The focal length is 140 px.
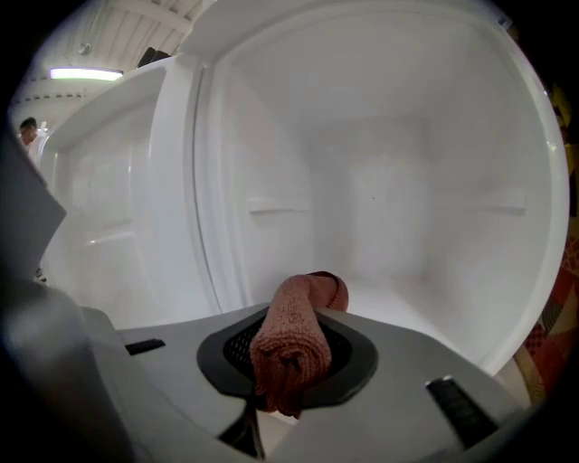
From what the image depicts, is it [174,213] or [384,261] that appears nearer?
[174,213]

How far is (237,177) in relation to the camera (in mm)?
100

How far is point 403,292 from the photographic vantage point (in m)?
0.164

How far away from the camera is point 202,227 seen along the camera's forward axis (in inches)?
3.53

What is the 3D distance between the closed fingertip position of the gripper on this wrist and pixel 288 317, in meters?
0.046

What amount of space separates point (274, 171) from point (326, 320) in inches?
5.65

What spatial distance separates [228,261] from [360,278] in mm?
204

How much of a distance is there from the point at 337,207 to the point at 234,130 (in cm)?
17.3

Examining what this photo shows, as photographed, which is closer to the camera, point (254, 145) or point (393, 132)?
point (254, 145)

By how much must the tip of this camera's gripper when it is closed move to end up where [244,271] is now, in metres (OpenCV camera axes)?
(-0.033, -0.018, 0.005)

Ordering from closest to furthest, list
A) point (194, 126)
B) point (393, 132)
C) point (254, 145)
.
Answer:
point (194, 126)
point (254, 145)
point (393, 132)

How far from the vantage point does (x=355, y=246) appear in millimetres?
206

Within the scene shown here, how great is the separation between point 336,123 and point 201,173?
217 millimetres

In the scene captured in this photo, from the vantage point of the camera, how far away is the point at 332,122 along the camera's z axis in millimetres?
183

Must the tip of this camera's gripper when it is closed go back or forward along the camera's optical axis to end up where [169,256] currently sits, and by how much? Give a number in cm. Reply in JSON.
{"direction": "back", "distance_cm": 2.2}

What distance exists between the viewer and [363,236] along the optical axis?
0.199 m

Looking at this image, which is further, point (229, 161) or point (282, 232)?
point (282, 232)

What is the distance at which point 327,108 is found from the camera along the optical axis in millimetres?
154

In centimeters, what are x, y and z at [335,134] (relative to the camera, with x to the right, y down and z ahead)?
(7.2, -15.8, 18.8)

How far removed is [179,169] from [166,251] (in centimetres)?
6.3

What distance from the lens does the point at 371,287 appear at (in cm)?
19.3

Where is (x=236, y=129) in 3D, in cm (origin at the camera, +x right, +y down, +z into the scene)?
(-4.4, -8.3, 9.2)

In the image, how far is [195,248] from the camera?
89 millimetres

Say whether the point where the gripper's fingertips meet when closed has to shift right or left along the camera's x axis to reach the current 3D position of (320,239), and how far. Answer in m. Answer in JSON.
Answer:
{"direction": "right", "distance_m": 0.057}

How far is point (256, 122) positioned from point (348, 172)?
149 mm

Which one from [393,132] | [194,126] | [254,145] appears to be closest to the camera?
[194,126]

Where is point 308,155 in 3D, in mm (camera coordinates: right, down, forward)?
(29, -128, 210)
